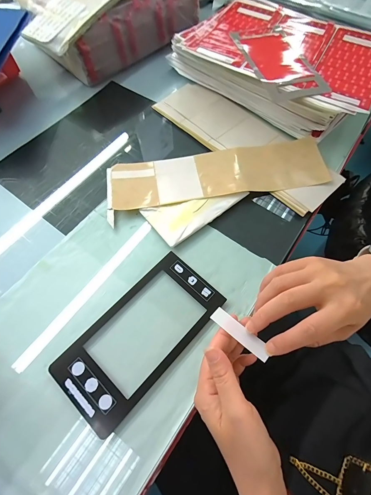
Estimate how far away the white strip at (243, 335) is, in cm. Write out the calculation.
Endpoints: (213, 312), (268, 356)
Actual size ~ 6.9 cm
Apparent size = sqrt((268 - 213)**2 + (356 - 312)**2) = 70 px
Focal length ~ 260 px
Distance = focal length * actual size / apparent size = 260 * 6.9 / 70 = 25.6 cm
